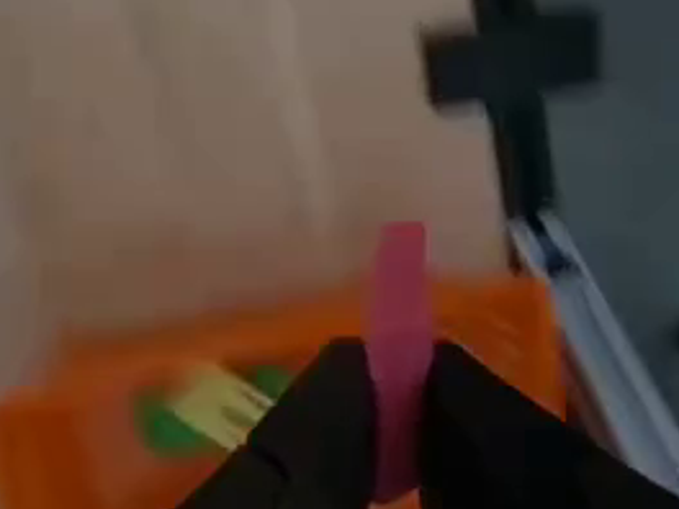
What depth does the camera see the pink eraser seen at (399, 325) at? Report lengths in metres.

0.098 meters

How far does point (410, 219) lie from the point of view of this shot? Report lengths in metres.

0.280 meters

What distance separates point (101, 73) from the camera? Report lengths in metres.

0.241 meters

From this vantage point, how far off is point (289, 57)? Report lengths in metres.

0.255 meters

Point (99, 124) — depth? Report lengths in metres.

0.244 meters

point (379, 461) further than 0.07 meters from cam
True or false?

True

